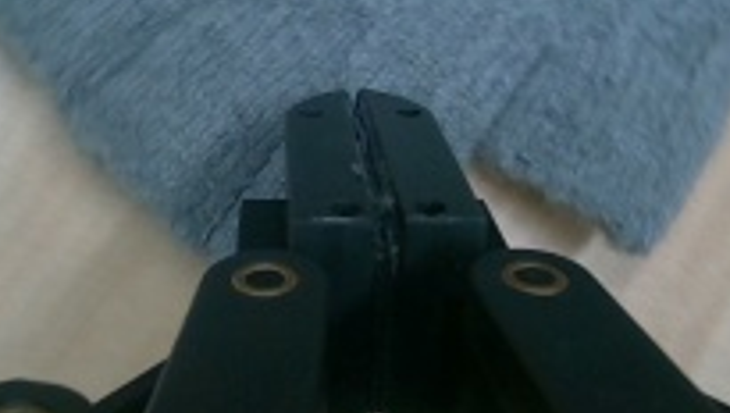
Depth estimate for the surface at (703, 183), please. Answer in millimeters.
130 mm
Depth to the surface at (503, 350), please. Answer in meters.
0.07 m
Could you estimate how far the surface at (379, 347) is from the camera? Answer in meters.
0.08 m
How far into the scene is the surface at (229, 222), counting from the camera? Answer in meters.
0.10 m
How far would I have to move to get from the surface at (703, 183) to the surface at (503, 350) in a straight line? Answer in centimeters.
8 cm
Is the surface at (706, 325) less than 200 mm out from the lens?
Yes
